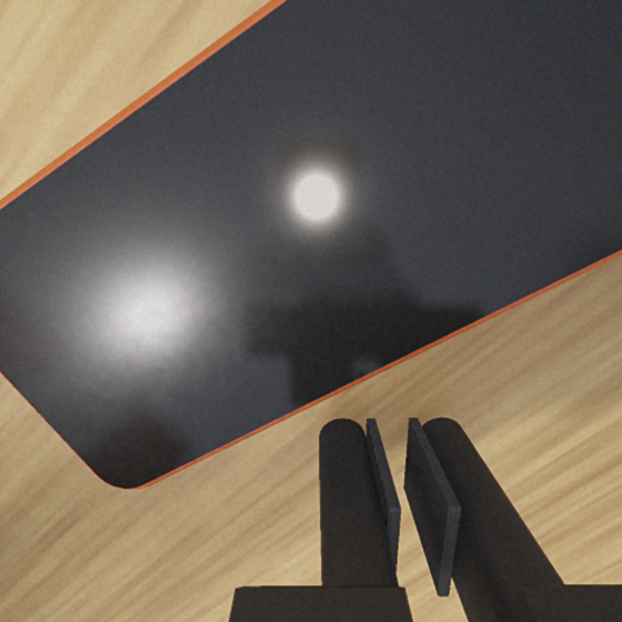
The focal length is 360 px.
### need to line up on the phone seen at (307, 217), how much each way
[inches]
0.8 inches to the left; 2.2 inches up.

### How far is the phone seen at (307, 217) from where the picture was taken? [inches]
Approx. 2.7 inches.

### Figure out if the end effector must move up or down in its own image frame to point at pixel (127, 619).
Down.

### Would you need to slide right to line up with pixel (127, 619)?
Nope.

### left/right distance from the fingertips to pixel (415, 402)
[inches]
0.3 inches to the right.

